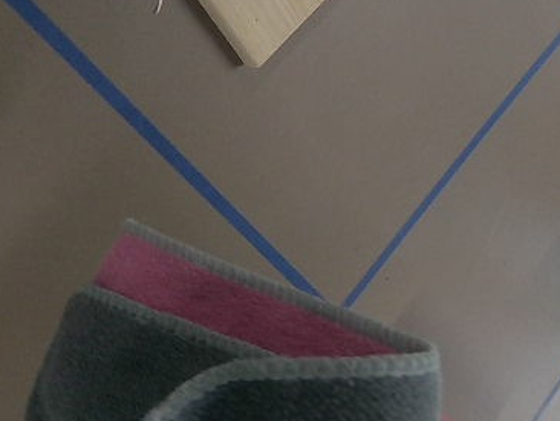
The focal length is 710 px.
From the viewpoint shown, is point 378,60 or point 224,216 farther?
point 378,60

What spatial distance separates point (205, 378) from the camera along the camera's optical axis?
0.172m

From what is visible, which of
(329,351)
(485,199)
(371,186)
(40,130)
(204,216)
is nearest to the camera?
(329,351)

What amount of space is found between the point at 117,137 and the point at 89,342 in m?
0.251

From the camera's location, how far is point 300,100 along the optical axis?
19.99 inches

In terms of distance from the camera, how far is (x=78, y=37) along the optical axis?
40.4cm

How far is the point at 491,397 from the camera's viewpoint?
31.29 inches

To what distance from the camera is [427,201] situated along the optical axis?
2.047ft

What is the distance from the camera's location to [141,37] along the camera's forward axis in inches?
16.73

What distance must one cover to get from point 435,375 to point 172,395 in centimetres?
6.4

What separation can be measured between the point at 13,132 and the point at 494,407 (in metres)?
0.624

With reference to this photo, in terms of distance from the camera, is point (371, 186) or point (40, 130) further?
point (371, 186)

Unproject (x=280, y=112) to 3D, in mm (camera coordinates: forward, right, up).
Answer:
(502, 1, 69)

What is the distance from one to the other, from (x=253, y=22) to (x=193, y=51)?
0.137ft

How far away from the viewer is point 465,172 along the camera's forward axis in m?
0.642

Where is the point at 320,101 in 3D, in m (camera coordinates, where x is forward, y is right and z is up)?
(0.518, 0.030, 0.080)

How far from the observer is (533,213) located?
2.389ft

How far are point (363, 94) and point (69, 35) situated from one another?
229 millimetres

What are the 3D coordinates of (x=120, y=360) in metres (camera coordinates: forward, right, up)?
(0.201, -0.044, -0.041)

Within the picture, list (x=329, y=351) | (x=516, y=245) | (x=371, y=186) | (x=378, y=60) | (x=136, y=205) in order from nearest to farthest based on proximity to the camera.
(x=329, y=351) < (x=136, y=205) < (x=378, y=60) < (x=371, y=186) < (x=516, y=245)

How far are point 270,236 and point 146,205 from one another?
0.351 feet

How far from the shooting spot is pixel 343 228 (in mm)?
576

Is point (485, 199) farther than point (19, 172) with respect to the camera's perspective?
Yes
